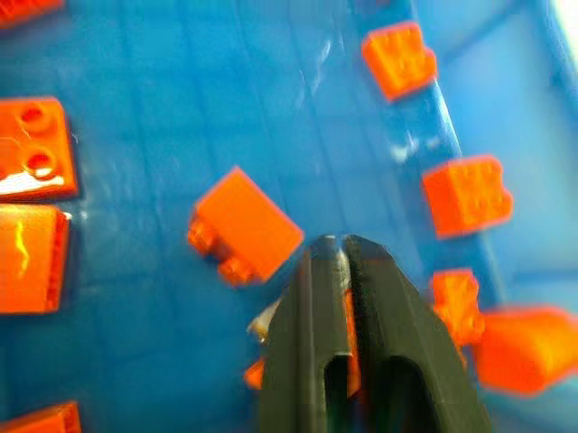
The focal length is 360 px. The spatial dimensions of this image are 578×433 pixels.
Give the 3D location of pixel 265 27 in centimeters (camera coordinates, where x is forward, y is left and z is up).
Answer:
(17.4, 0.9, 9.3)

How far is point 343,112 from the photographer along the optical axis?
0.178 metres

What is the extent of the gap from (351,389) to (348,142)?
0.422ft

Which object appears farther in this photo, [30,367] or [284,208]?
[284,208]

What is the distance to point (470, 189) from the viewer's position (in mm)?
166

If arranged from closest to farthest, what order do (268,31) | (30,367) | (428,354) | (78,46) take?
(428,354)
(30,367)
(78,46)
(268,31)

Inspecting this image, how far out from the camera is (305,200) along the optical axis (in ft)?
0.520

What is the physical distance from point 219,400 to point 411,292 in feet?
0.284

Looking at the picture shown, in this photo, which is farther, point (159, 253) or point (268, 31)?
point (268, 31)

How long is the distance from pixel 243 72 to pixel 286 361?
0.138 m

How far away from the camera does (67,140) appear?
12.3 cm

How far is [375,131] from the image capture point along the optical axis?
18.2cm

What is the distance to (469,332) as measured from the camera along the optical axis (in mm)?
148

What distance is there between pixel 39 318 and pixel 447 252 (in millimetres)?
172

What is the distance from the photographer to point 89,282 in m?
0.118

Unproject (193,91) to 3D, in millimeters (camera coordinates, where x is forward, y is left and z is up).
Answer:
(153, 39, 54)

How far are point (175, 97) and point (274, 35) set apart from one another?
2.46 inches

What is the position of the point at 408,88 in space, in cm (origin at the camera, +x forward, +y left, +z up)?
(19.0, -6.6, 6.8)

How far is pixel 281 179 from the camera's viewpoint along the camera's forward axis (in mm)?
157

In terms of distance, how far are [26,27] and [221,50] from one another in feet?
0.245

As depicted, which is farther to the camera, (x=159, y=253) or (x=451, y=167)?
(x=451, y=167)

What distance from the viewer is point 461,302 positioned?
0.497 ft

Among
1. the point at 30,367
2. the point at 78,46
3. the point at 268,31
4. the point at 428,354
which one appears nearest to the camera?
the point at 428,354
